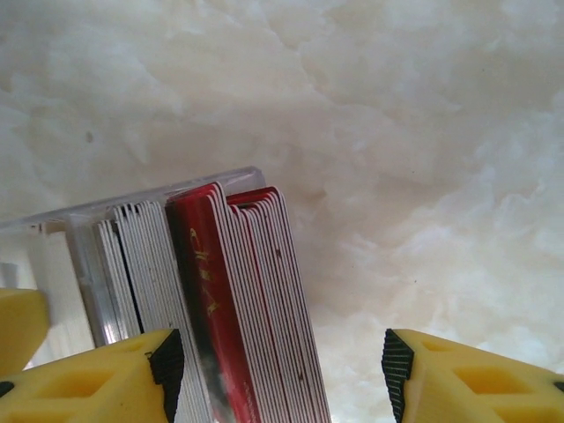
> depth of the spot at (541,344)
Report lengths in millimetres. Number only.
178
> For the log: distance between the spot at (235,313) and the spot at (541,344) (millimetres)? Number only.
179
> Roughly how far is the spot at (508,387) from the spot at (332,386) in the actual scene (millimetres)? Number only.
123
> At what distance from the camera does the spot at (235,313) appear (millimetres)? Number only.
82
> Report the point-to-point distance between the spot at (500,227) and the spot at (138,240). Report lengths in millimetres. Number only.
168
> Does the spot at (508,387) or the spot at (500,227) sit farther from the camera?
spot at (500,227)
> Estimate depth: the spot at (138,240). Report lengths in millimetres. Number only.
95
